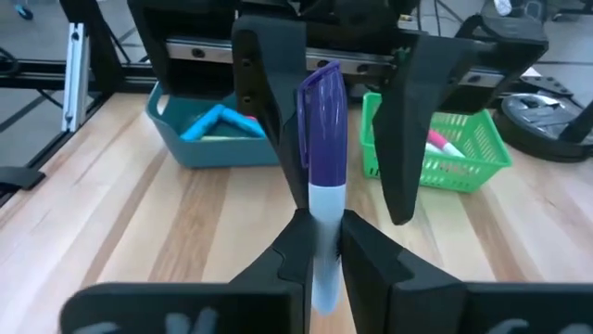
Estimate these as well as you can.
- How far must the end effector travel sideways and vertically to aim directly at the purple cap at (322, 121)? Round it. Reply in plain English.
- To center the purple cap at (322, 121) on the tool axis, the gripper moves 0 cm left and 4 cm up.
